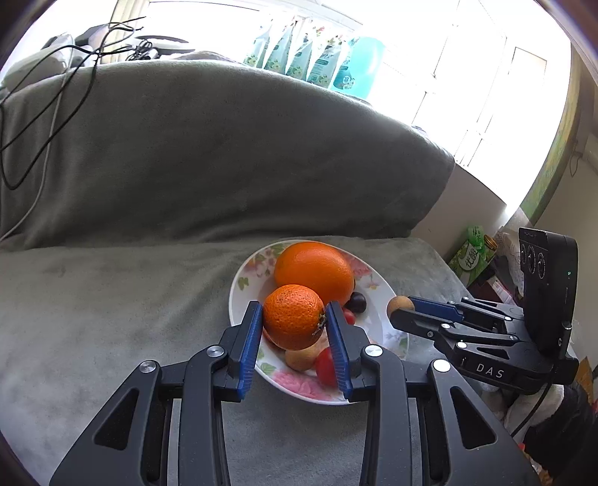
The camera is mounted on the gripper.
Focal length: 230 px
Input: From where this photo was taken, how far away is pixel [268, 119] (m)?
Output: 0.211m
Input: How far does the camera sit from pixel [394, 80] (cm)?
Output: 92.3cm
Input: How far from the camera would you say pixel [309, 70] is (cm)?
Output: 50.2cm
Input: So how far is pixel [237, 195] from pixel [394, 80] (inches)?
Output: 48.9in
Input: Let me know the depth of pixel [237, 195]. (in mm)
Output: 262mm
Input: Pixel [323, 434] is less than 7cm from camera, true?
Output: No
